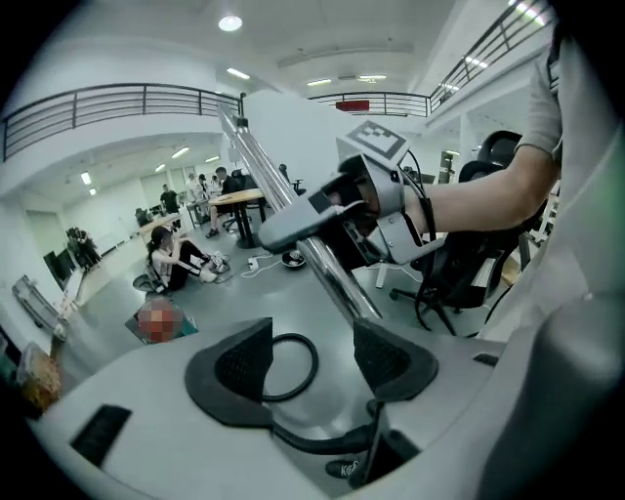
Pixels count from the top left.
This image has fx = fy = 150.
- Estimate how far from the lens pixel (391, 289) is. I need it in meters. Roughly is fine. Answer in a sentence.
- The camera's distance to pixel (391, 289) comes out to 1.3m.
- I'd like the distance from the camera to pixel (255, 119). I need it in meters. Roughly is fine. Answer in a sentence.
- Relative to the camera, pixel (255, 119) sits at a depth of 3.5m.
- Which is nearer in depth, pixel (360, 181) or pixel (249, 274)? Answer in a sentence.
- For pixel (360, 181) versus pixel (249, 274), closer to the camera is pixel (360, 181).
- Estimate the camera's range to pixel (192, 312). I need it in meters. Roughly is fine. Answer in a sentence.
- Pixel (192, 312) appears at a camera distance of 1.1m.
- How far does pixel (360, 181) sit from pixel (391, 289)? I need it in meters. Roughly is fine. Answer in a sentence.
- Pixel (391, 289) and pixel (360, 181) are 1.4m apart.
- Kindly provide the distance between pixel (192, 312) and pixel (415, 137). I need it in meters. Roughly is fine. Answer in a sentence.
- The segment joining pixel (192, 312) and pixel (415, 137) has a length of 7.2m.
